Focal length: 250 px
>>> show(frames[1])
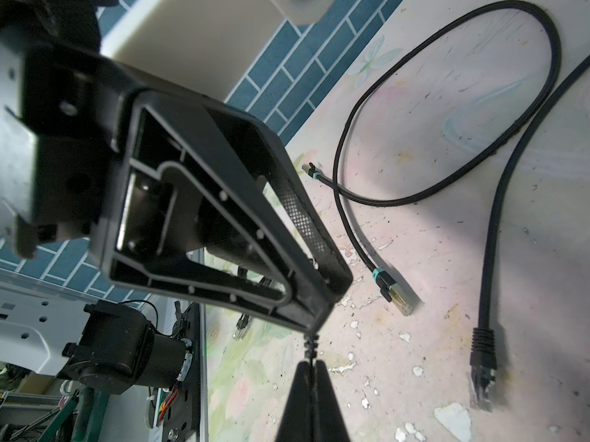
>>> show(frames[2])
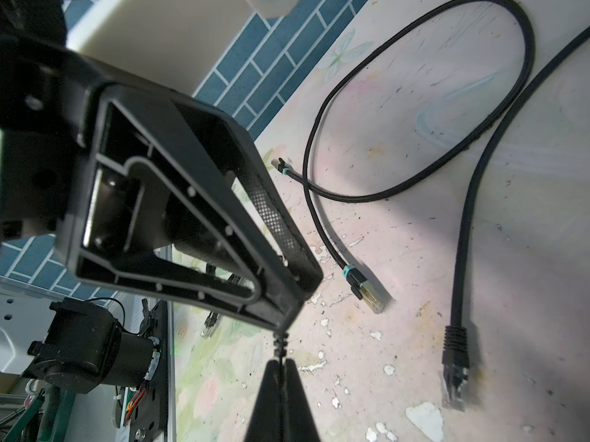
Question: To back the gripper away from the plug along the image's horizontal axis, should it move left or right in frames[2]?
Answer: left

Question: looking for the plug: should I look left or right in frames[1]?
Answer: right

